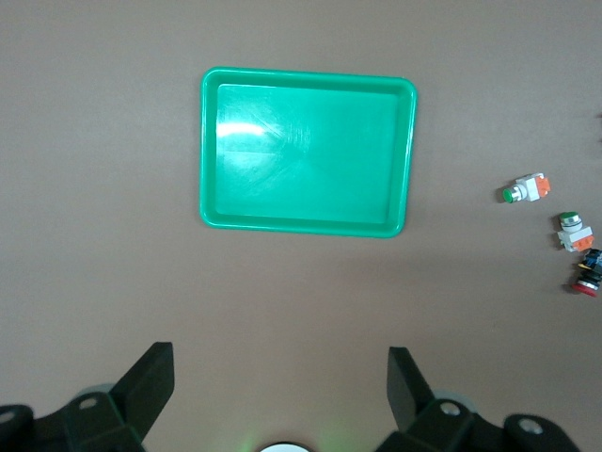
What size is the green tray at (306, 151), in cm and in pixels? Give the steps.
Actual size ≈ 33.5 cm
Opposite edges: (201, 146), (411, 159)
Apparent size = √((411 − 201)² + (159 − 146)²) = 210 px
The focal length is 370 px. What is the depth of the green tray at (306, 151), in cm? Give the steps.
Distance from the camera = focal length × actual size / apparent size = 370 × 33.5 / 210 = 59.0 cm
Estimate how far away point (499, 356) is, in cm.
67.1
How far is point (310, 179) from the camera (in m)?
0.612
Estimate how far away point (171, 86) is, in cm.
58.4
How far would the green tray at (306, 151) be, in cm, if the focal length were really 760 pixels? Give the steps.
Distance from the camera = focal length × actual size / apparent size = 760 × 33.5 / 210 = 121.2 cm
